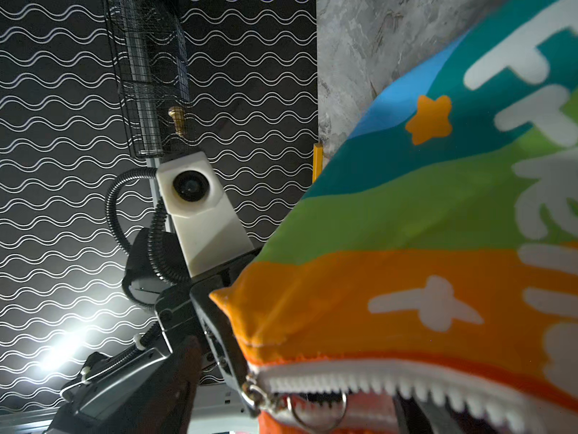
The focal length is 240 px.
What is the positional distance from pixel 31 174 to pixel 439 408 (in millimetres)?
812

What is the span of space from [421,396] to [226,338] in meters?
0.084

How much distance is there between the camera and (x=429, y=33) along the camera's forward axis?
179mm

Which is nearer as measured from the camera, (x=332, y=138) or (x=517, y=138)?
(x=517, y=138)

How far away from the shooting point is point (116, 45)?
0.525 meters

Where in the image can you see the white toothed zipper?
(371, 386)

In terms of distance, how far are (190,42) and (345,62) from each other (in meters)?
0.392

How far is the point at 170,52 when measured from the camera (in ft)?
1.780

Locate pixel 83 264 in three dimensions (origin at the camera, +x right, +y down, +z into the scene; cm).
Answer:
(-51.5, 11.1, 62.0)

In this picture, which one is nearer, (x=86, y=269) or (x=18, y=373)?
(x=86, y=269)

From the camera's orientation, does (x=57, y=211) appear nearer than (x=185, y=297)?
No

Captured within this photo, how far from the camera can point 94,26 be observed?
0.517m

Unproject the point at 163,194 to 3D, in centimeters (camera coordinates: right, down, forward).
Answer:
(-7.7, -1.3, 14.9)

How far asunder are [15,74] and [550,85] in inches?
33.04

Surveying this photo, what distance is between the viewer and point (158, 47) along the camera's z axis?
1.766 ft

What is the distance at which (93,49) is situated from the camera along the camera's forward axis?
0.525 m

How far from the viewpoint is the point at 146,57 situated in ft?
1.730

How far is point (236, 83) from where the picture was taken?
22.53 inches
